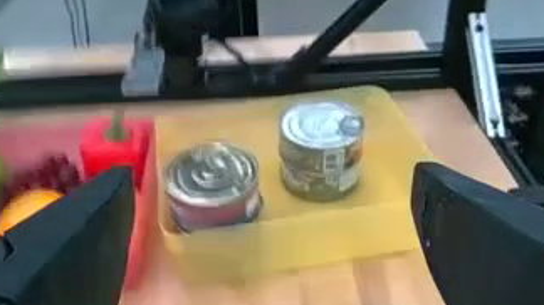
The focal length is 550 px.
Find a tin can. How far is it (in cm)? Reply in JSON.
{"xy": [212, 173], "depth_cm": 46.6}
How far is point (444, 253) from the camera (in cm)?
9.3
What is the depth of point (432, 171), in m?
0.099
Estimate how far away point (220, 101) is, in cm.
72.4
